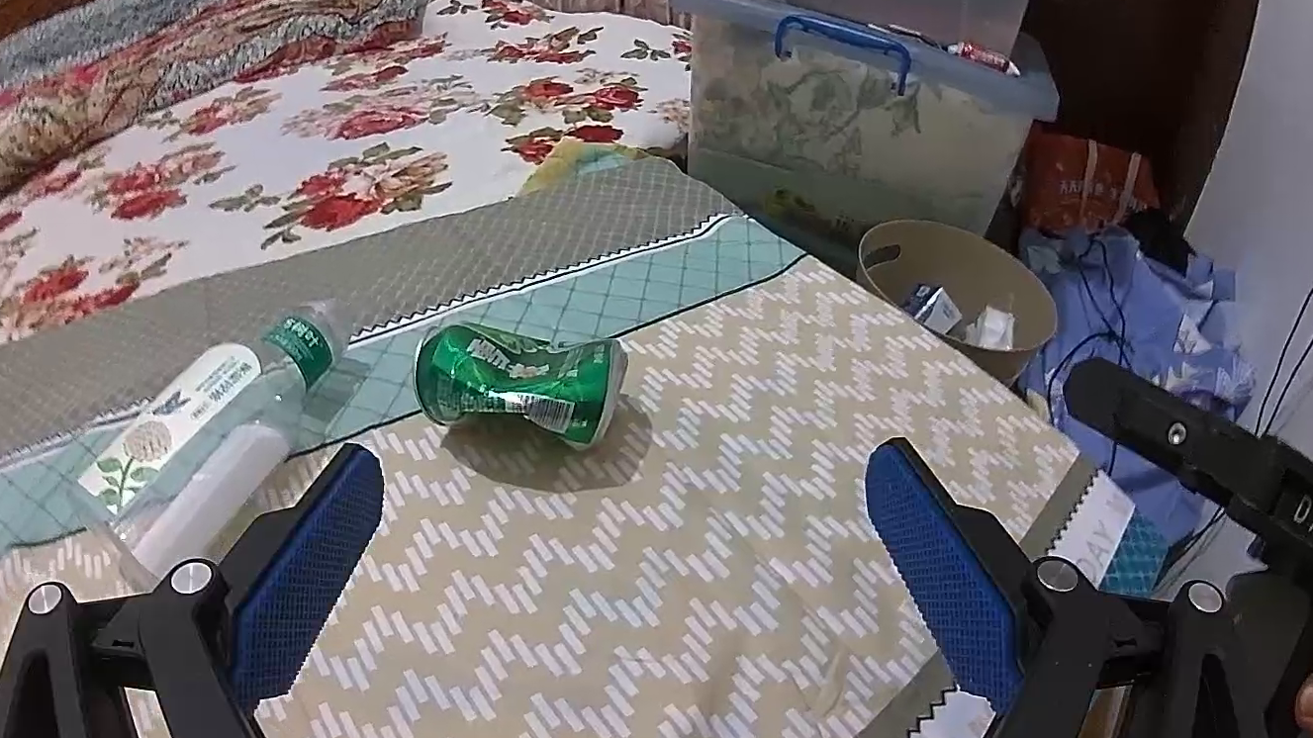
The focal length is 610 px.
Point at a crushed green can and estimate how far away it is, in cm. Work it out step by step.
Position in the image: (471, 369)
Edge pixels: (415, 373), (619, 396)
Apparent span = sqrt((619 - 415)**2 + (396 - 373)**2) = 205 px
Physical span ~ 10.3 cm
Depth = focal length * physical span / apparent span = 610 * 10.3 / 205 = 30.6 cm
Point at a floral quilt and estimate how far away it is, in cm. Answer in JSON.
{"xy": [289, 158], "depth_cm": 80.3}
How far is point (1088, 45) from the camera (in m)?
1.034
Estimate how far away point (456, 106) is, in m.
0.987
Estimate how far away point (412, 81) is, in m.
1.104
